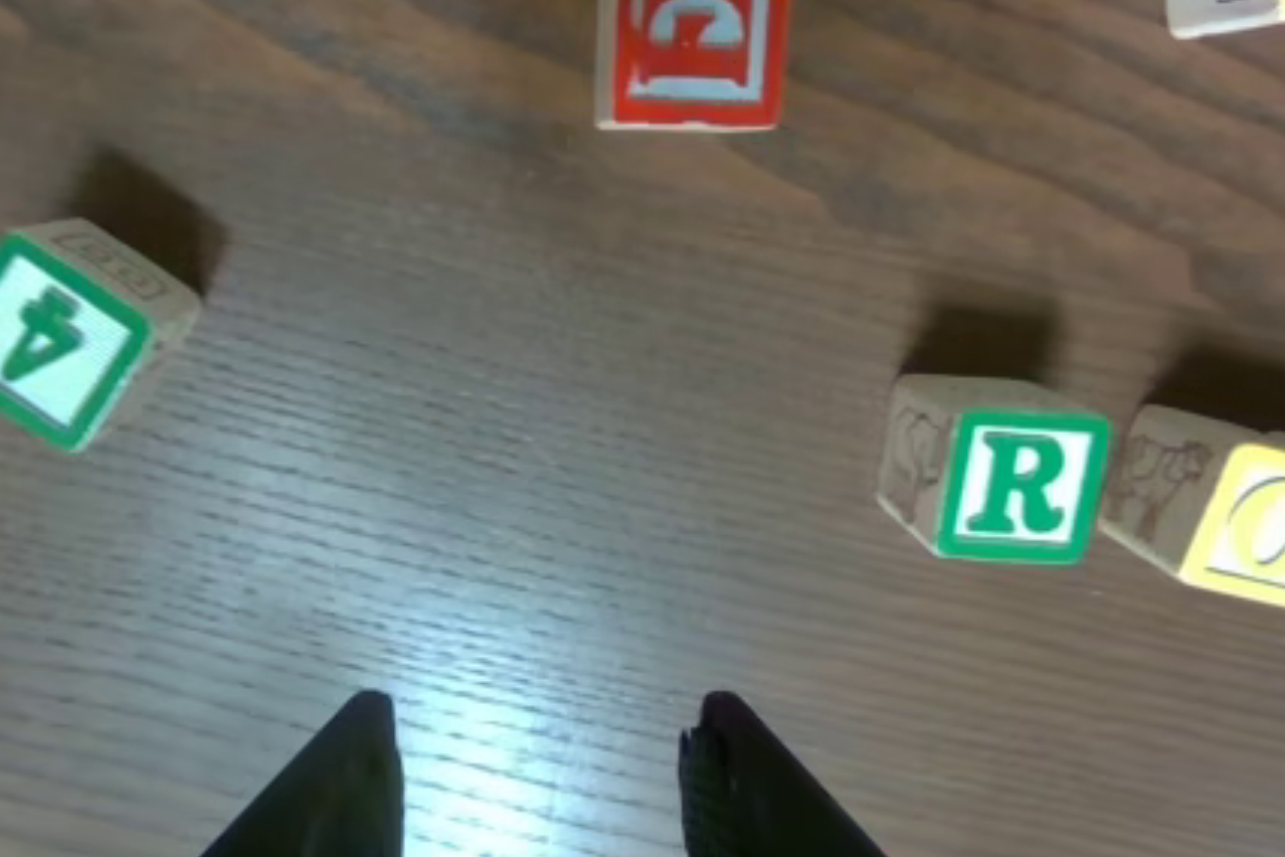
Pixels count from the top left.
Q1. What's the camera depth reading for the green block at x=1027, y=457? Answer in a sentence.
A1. It's 183 mm away.

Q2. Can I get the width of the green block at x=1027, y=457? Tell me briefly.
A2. Around 29 mm across.

